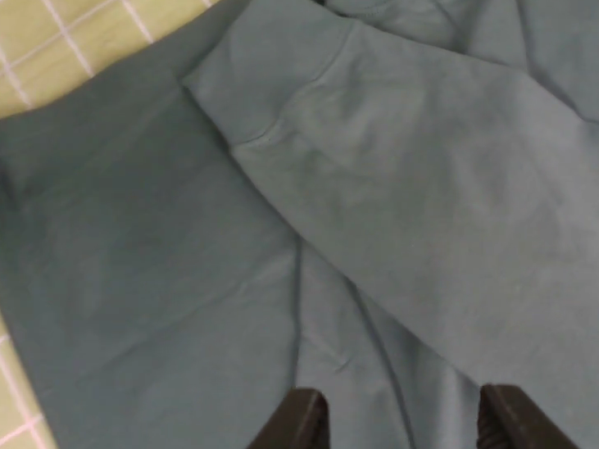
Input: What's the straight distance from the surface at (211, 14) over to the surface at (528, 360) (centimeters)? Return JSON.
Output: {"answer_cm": 27.5}
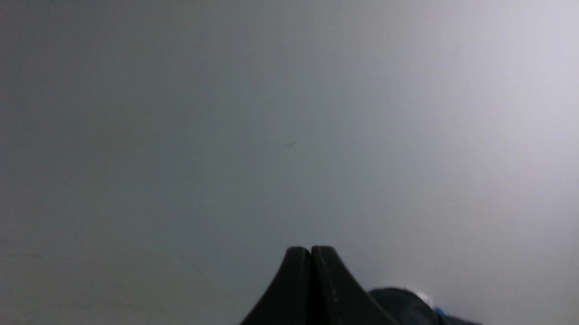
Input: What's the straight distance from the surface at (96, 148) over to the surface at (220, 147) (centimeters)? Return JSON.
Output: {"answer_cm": 10.6}
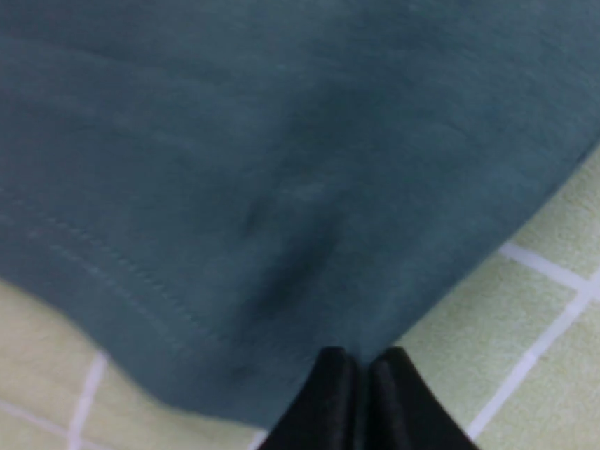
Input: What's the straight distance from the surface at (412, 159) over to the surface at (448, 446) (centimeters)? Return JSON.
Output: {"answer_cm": 4.8}
